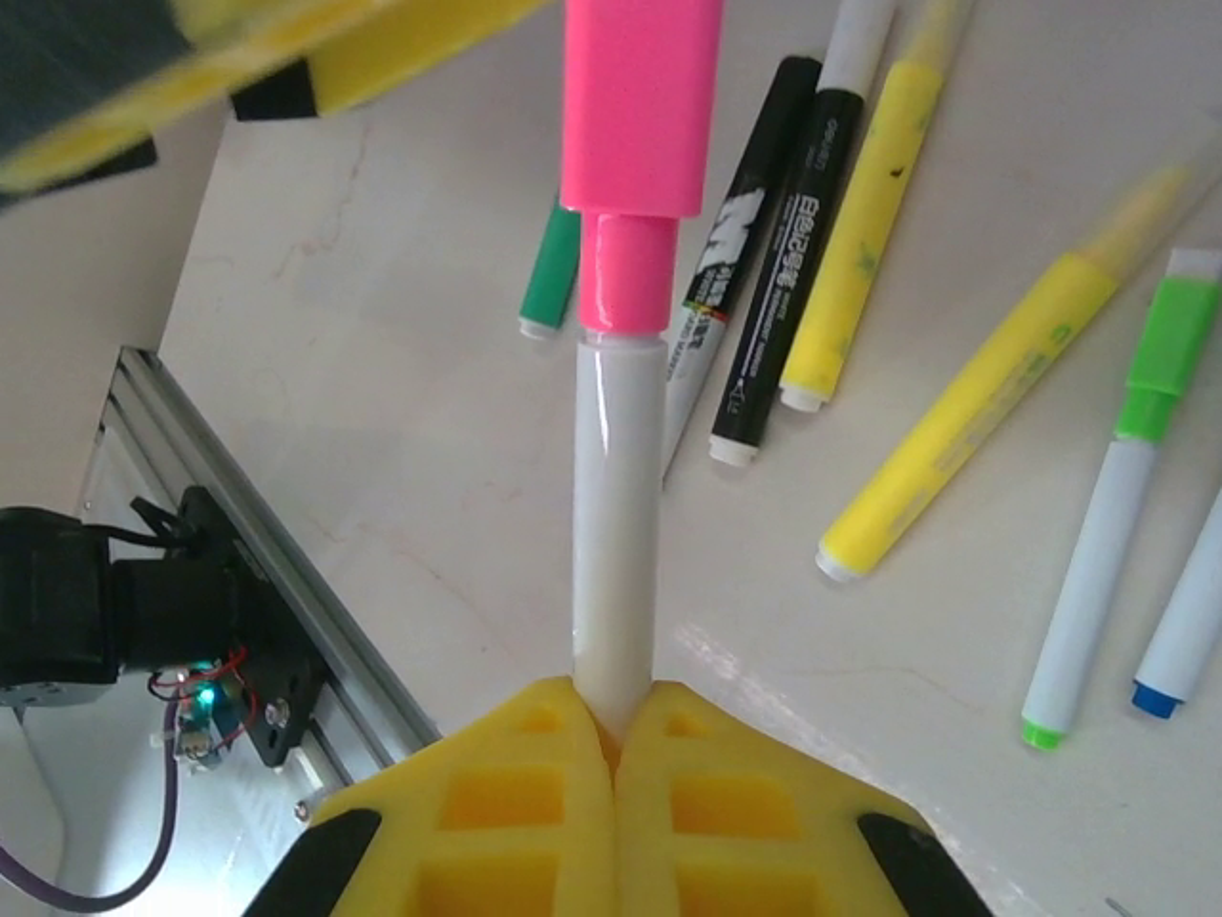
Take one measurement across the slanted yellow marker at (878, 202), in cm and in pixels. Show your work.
Physical size ≈ 1.5 cm
Edge pixels: (845, 191), (898, 209)
Apparent size = √((898 - 845)² + (209 - 191)²) = 56 px
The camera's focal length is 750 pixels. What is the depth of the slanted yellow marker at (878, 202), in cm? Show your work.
Depth = focal length × physical size / apparent size = 750 × 1.5 / 56 = 20.1 cm
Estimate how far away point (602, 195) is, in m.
0.069
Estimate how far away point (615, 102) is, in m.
0.066
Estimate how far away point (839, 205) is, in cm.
22.0
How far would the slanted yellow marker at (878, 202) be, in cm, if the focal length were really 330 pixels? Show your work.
Depth = focal length × physical size / apparent size = 330 × 1.5 / 56 = 8.8 cm
